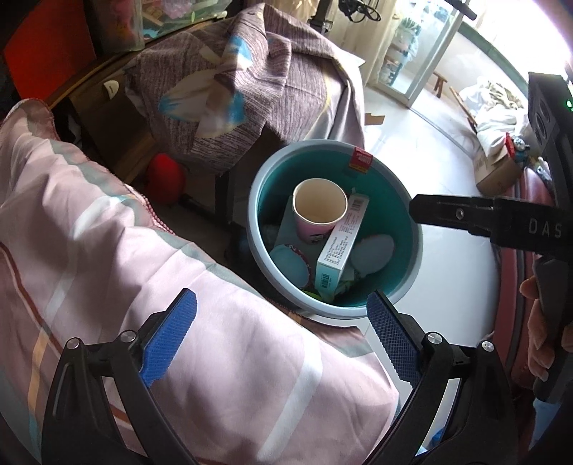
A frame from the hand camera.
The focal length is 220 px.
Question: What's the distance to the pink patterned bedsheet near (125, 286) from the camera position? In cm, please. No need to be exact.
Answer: Approximately 11 centimetres.

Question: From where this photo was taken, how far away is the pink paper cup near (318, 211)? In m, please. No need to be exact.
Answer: Approximately 0.30 metres.

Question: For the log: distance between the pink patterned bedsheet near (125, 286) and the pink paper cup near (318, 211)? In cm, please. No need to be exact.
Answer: Approximately 25 centimetres.

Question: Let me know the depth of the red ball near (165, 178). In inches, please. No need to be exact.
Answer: Approximately 23 inches.

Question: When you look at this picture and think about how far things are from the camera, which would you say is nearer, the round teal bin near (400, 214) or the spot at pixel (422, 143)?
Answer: The round teal bin near (400, 214).

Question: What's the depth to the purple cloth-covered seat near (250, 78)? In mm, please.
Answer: Approximately 228 millimetres.

